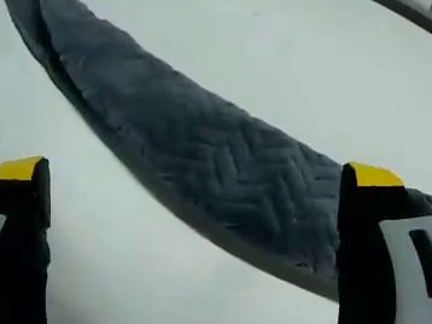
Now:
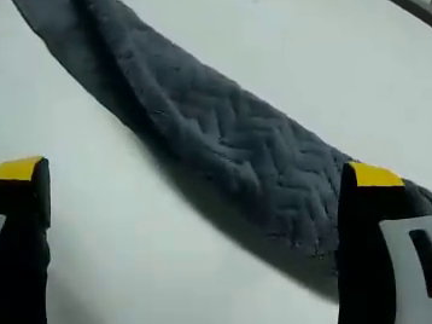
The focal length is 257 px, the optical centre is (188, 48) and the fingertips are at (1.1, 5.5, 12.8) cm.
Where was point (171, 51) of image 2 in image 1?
[173, 79]
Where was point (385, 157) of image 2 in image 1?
[385, 160]
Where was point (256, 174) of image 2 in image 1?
[256, 192]
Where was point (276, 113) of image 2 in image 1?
[288, 140]
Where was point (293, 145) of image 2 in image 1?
[307, 172]
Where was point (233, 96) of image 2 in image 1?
[243, 125]
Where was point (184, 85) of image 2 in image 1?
[189, 118]
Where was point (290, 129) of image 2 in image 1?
[301, 155]
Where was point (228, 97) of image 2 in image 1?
[238, 127]
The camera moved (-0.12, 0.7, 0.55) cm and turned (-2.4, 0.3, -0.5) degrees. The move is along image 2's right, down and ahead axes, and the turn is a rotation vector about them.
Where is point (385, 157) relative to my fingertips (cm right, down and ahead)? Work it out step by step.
In image 1: (385, 160)
Lens distortion: too large to triangulate
Depth ~ 18.5 cm
Right of the camera ~ 20.0 cm
Down from the camera ~ 11.1 cm
Offset = (right, down, depth) - fingertips = (20.0, 11.1, 18.5) - (1.1, 5.5, 12.8) = (18.9, 5.6, 5.7) cm
Would closing now pinch that exact spot? no
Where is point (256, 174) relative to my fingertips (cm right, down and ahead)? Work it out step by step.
In image 1: (256, 192)
Lens distortion: too large to triangulate
Depth ~ 14.2 cm
Right of the camera ~ 4.2 cm
Down from the camera ~ 7.8 cm
Offset = (right, down, depth) - fingertips = (4.2, 7.8, 14.2) - (1.1, 5.5, 12.8) = (3.1, 2.3, 1.4) cm
Would closing now pinch that exact spot? no
